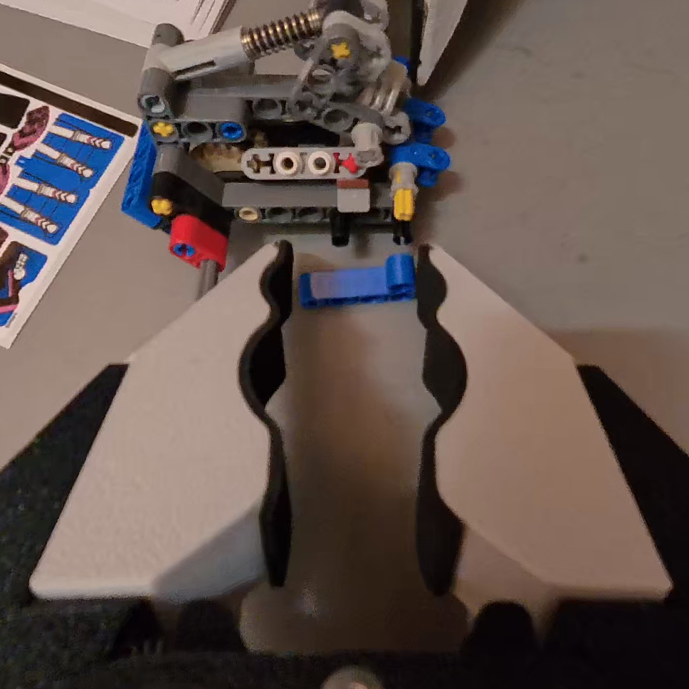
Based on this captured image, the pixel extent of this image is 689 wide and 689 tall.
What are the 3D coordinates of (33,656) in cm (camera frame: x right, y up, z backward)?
(-3.1, -3.0, -6.0)

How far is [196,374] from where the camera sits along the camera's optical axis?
9.4cm

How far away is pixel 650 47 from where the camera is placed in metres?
0.17

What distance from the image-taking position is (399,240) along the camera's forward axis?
0.15 metres

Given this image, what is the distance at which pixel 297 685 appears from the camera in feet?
0.17

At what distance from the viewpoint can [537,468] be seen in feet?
0.26

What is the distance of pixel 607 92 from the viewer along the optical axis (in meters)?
0.17

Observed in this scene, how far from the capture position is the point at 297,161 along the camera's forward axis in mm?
139

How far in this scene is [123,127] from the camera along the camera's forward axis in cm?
17.9

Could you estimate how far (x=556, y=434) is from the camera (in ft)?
0.27
